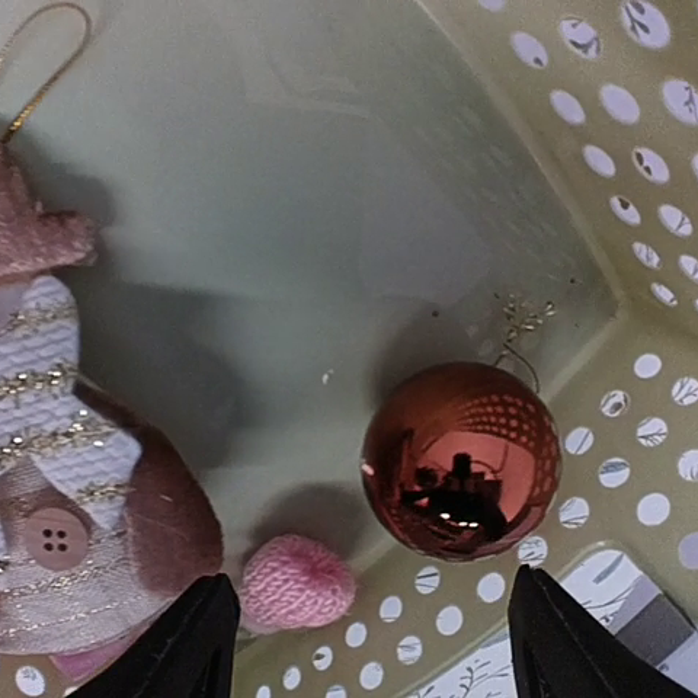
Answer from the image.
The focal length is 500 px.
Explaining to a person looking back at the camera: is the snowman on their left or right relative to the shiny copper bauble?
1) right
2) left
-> 1
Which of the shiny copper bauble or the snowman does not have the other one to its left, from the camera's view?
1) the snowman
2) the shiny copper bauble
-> 1
